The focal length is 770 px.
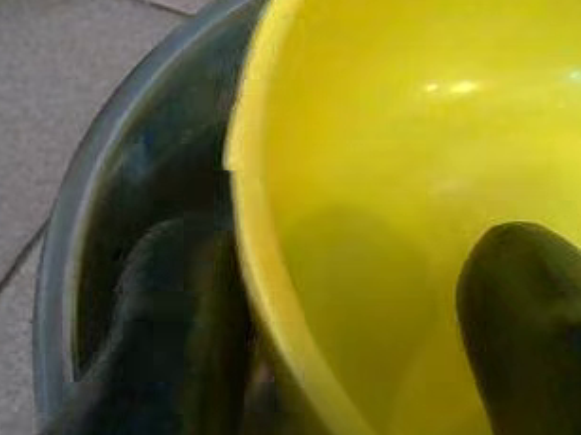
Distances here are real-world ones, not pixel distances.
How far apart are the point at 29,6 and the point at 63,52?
0.066 ft

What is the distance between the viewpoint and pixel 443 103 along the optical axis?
130 mm

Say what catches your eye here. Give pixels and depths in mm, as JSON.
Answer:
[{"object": "small metal dish", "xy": [106, 203], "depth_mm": 138}]

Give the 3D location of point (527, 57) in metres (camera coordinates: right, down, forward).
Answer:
(0.041, -0.028, 0.133)

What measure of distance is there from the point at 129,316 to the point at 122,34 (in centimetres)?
13.7

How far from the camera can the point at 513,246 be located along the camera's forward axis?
0.090 metres

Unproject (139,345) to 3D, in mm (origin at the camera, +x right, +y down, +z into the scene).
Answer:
(-13, 11, 66)

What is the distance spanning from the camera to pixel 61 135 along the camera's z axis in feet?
0.572

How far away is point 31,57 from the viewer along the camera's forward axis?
0.189m

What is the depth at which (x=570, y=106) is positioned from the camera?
13.6 cm

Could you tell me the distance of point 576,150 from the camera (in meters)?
0.134

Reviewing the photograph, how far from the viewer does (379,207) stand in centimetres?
12.0

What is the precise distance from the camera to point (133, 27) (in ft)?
0.634
